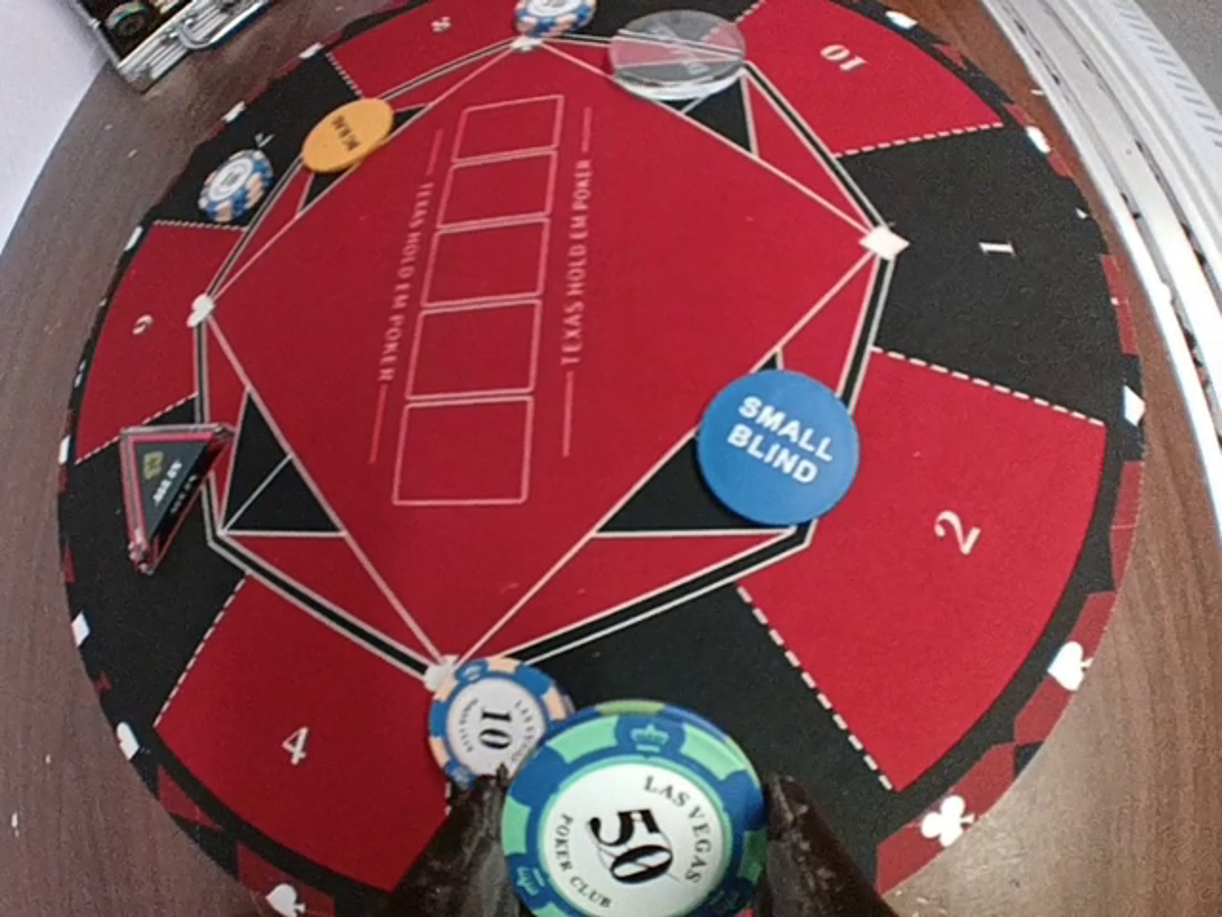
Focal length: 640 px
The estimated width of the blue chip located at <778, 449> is 0.048 meters.
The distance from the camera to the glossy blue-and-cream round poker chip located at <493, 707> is 0.165 meters.
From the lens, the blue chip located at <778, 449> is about 0.186 meters away.
